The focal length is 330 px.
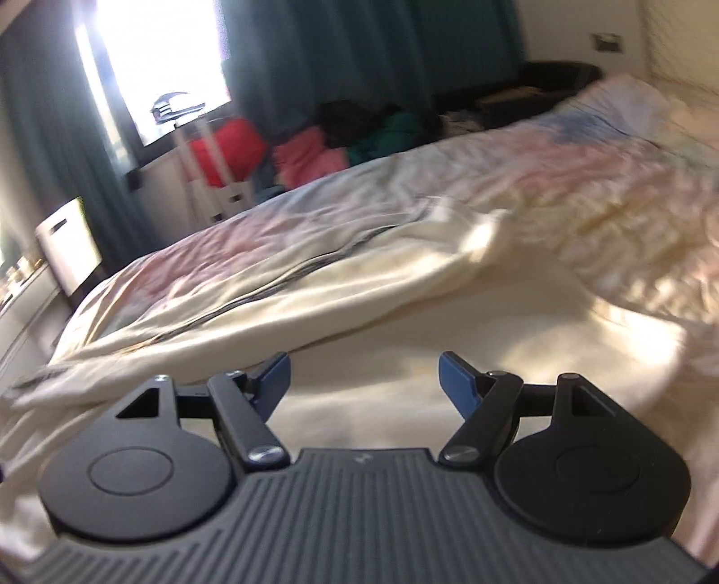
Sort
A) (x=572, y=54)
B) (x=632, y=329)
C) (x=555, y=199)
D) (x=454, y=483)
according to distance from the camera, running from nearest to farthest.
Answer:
1. (x=454, y=483)
2. (x=632, y=329)
3. (x=555, y=199)
4. (x=572, y=54)

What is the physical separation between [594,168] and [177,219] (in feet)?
6.17

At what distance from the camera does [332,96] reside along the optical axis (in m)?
1.34

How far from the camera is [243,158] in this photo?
48.20 inches

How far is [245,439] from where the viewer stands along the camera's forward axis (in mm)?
60

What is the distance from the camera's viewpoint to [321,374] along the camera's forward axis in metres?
0.29

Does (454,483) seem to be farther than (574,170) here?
No

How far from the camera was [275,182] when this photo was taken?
4.454ft

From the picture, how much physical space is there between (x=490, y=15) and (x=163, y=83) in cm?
167.3

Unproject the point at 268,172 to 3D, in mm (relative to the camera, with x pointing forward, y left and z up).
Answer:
(1341, 417, 483)

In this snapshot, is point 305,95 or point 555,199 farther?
point 305,95

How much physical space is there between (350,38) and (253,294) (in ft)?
4.43

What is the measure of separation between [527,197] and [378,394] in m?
0.38

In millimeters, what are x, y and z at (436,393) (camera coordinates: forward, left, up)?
(240, -53, -82)

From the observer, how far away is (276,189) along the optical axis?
4.436ft

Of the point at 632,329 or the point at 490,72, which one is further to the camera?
the point at 490,72

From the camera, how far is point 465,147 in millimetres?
676

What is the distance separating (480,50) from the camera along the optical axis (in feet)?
3.99

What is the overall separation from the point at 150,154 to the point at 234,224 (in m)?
1.40

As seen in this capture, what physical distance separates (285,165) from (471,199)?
3.498 feet

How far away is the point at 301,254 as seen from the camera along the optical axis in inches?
19.27

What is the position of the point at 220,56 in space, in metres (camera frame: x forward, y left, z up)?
(1.173, 0.670, 1.053)

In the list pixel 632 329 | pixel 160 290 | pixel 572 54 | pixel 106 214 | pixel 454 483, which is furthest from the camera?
pixel 106 214
